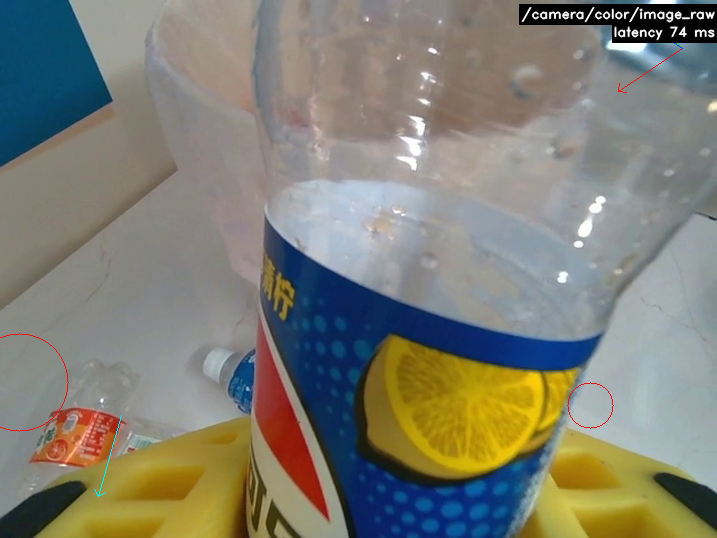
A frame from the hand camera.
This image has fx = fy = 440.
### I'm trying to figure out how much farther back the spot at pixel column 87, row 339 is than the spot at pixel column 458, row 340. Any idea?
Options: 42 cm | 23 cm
42 cm

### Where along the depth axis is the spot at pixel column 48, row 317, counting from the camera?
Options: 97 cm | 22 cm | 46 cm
46 cm

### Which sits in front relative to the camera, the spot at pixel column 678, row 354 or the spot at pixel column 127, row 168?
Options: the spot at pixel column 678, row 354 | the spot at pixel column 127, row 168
the spot at pixel column 678, row 354

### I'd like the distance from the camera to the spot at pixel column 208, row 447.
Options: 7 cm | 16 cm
7 cm

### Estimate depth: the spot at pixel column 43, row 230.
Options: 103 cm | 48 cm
48 cm

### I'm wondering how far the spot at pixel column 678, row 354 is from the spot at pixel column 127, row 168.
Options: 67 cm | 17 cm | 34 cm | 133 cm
67 cm

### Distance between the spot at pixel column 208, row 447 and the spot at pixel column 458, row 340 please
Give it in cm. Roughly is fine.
6 cm

